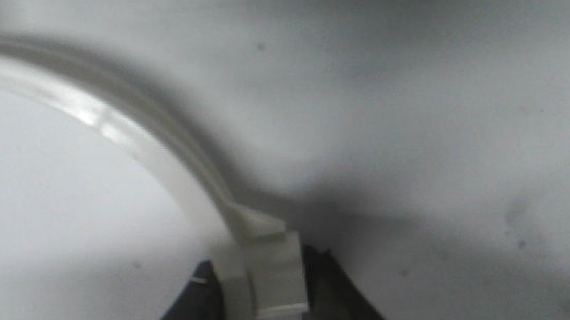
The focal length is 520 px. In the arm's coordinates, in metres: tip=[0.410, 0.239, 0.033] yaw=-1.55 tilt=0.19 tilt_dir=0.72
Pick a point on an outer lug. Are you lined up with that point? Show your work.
Outer lug: at (273, 271)
Spot straight below the gripper: (272, 300)
Gap right in the image ~ 0.001 m
Gap up in the image ~ 0.008 m
Image right, in the arm's axes = (cos(yaw), sin(yaw)) = (cos(-1.55), sin(-1.55)) = (0.021, -1.000)
Image up, in the arm's axes = (-sin(yaw), cos(yaw)) = (1.000, 0.021)
Move = gap right * image right + gap up * image up = 0.001 * (0.021, -1.000) + 0.008 * (1.000, 0.021) = (0.008, -0.001) m
New position = tip + move = (0.410, 0.239) + (0.008, -0.001) = (0.418, 0.238) m
Length of the move = sqrt(0.008**2 + (-0.001)**2) = 0.008 m
Lined up (within 0.02 m)? 0.008 < 0.02, so yes
